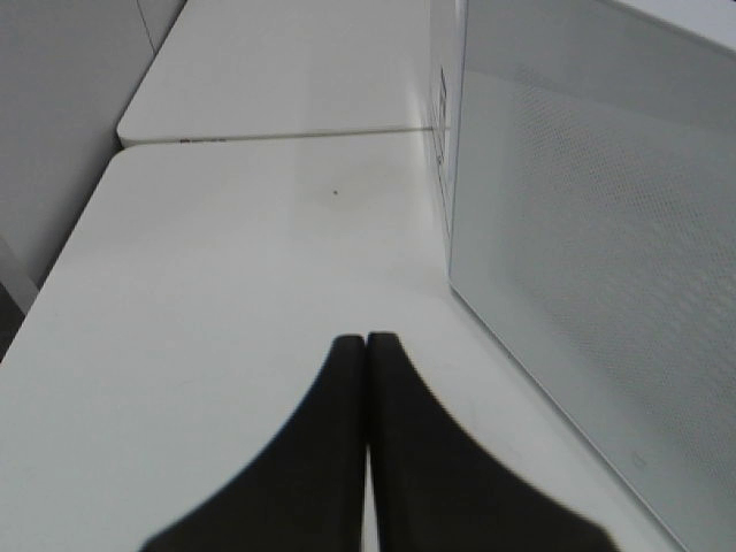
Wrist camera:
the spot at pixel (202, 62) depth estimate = 80.6 centimeters
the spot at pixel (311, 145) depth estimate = 63.1 centimeters
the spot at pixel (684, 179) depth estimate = 22.3 centimeters
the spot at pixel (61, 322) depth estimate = 46.7 centimeters
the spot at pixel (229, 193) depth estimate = 57.8 centimeters
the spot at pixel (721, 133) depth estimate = 20.2 centimeters
